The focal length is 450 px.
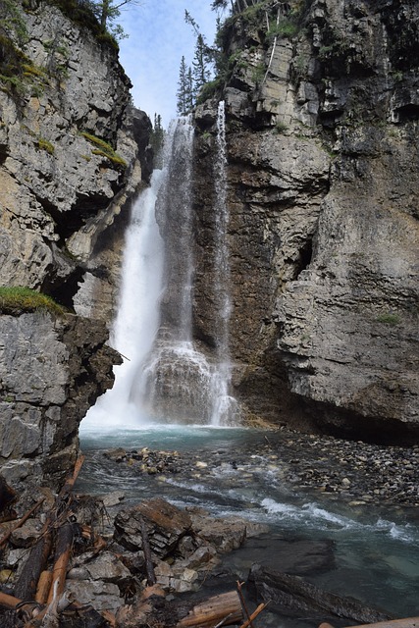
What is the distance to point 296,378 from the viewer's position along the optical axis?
19.1 metres

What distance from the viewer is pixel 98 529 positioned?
7387 millimetres

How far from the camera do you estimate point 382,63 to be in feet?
70.7

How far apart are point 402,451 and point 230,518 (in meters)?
8.99

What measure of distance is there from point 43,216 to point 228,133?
16.4m

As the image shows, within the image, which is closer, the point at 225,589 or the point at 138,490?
the point at 225,589

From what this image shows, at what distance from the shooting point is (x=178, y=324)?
2603cm

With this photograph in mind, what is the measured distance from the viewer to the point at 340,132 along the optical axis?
73.3 feet

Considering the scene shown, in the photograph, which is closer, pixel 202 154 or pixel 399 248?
pixel 399 248

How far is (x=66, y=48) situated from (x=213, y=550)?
13.3 metres

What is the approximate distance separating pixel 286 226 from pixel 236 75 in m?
9.34

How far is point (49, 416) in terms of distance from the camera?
9031 mm

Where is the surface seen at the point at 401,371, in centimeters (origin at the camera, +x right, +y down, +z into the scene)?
(719, 215, 1694)

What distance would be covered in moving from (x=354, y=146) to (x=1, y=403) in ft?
64.1

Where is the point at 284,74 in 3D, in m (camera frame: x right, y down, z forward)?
(4.02, -12.92, 24.41)

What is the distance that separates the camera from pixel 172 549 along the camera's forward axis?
659 centimetres

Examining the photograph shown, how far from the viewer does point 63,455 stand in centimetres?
926

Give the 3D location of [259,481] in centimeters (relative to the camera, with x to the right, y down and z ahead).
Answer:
(126, 421, 1139)

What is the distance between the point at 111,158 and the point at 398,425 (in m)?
13.3

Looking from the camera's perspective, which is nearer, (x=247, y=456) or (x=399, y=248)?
(x=247, y=456)

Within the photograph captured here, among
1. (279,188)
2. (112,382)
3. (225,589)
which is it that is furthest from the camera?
(279,188)

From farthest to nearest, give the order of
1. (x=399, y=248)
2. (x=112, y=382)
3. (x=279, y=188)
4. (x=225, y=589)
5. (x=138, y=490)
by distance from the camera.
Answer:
(x=279, y=188) > (x=399, y=248) > (x=112, y=382) > (x=138, y=490) > (x=225, y=589)

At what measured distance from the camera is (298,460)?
44.2 ft
